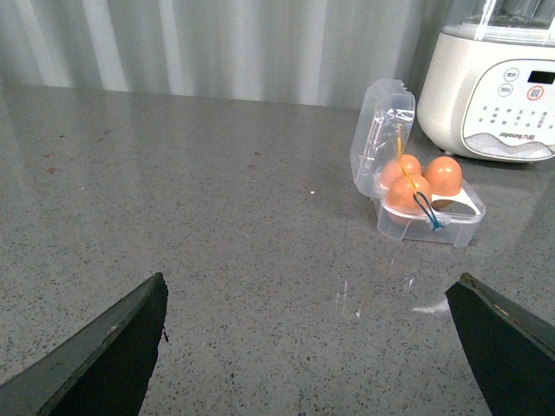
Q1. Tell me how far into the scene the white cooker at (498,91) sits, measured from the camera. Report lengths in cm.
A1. 45.0 cm.

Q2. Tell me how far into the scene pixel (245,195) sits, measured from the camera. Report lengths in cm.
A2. 40.6 cm.

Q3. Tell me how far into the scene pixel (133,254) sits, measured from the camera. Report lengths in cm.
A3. 30.8 cm.

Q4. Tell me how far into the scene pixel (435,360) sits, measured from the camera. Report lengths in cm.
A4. 23.3 cm.

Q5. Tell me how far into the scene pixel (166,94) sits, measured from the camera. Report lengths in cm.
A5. 77.1 cm.

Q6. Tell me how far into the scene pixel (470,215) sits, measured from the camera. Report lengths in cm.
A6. 32.6 cm.

